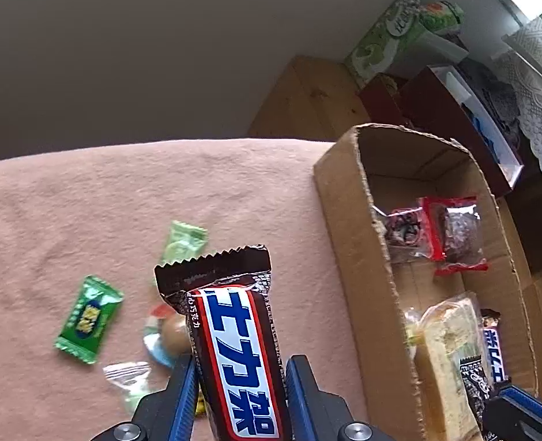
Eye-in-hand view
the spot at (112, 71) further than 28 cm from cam Yep
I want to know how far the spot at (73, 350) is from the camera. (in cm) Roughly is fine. Roughly 16 cm from the viewpoint.
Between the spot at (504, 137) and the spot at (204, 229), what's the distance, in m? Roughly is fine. Looks like 0.83 m.
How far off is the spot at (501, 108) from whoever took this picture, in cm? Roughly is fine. 82 cm, roughly.
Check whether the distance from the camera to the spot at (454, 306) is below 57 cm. Yep
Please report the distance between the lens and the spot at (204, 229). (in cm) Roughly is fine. Maybe 23 cm.
